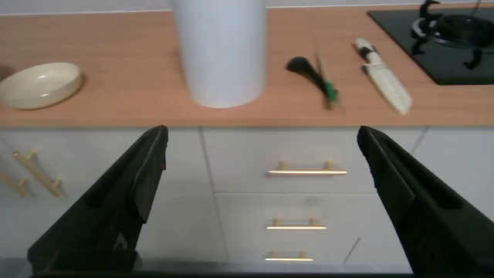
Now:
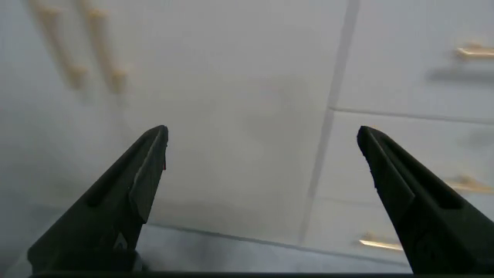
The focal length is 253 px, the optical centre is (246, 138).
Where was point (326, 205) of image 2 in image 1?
[234, 239]
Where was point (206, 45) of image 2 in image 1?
hidden
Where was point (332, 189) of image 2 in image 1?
[233, 231]
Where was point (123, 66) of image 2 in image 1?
[57, 184]
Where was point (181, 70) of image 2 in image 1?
hidden
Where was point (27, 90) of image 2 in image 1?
out of view
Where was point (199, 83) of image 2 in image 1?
hidden
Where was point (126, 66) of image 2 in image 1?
[60, 184]
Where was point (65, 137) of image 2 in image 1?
[22, 221]
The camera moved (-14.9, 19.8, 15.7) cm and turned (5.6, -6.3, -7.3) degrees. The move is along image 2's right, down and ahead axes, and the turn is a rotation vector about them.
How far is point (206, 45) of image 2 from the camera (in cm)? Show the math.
Same point in image 1: hidden, so can't triangulate
Estimated depth ≈ 31.9 cm
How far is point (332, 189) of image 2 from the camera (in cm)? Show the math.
Same point in image 1: (233, 231)
Lens distortion: small
Without the rotation = (233, 231) rotated by (-5.6, 6.3, 7.3) degrees = (247, 259)
Disparity in x = 247 - 332 = -85 px
Pixels from centre = 247 - 246 = 1 px
Depth = (focal length · move right - pixels from centre · move ahead) / disparity = (253 · (-14.9) - 1 · 15.7) / (-85) = (-3769.7 - 15.7) / (-85) = -3785.4 / (-85) = 44.5 cm
